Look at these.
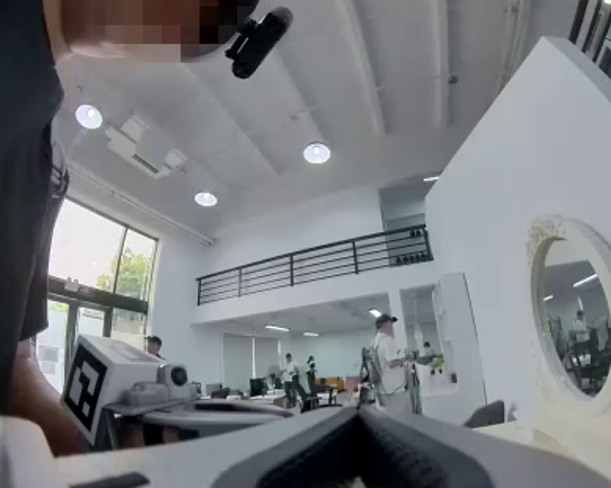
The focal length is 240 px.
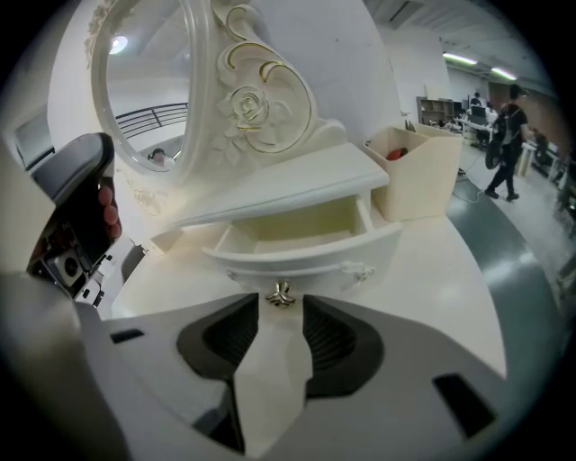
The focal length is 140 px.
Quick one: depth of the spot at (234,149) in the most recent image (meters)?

0.22 m.

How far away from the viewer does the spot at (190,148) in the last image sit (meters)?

0.21 m.

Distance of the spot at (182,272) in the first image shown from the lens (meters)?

6.60 m.

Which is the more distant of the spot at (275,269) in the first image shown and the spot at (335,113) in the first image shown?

The spot at (275,269) in the first image shown.

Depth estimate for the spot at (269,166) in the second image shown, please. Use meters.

0.23 m.

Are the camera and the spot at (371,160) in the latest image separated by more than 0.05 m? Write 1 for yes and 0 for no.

1

